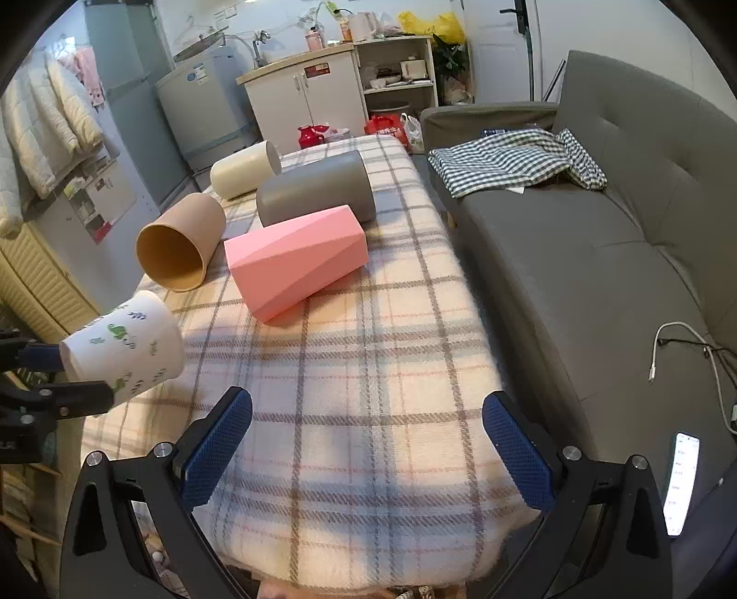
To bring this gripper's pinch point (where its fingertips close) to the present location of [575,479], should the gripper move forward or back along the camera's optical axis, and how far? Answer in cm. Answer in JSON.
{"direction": "back", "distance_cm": 7.9}

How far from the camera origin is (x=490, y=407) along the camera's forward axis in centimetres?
10.1

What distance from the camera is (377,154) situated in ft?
1.26

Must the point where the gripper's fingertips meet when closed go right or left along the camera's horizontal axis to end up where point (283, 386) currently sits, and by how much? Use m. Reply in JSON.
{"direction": "left", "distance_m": 0.056}

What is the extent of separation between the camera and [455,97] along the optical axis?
5.224 feet

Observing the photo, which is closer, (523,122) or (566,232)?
(566,232)

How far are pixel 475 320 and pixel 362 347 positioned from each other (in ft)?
0.25

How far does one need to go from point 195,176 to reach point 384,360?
2.12 metres

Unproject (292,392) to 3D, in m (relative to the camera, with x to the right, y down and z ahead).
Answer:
(-0.048, 0.052, 0.169)

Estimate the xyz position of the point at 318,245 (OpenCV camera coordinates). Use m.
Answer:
(-0.033, -0.043, 0.185)

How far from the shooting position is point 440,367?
0.532ft

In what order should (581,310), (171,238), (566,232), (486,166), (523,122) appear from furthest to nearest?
1. (523,122)
2. (486,166)
3. (566,232)
4. (581,310)
5. (171,238)

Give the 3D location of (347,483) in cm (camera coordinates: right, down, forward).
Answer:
(-1.1, 9.1, 12.9)

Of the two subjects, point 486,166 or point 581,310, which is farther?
point 486,166

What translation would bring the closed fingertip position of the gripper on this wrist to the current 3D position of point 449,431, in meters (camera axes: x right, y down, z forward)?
(0.042, 0.028, 0.007)

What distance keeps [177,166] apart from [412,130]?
1.59 m

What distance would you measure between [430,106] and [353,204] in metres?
1.98

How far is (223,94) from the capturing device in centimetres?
118.4

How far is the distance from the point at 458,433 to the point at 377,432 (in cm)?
4.3

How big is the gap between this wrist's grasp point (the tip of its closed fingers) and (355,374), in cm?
4.2

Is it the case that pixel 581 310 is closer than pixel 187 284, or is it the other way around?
pixel 187 284

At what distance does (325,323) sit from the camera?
0.656ft

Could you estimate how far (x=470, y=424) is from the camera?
0.14m

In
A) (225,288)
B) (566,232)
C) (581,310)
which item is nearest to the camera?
(225,288)

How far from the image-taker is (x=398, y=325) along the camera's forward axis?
0.19 metres

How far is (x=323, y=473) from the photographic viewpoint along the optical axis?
13.3 centimetres

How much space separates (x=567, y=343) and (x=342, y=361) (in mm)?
374
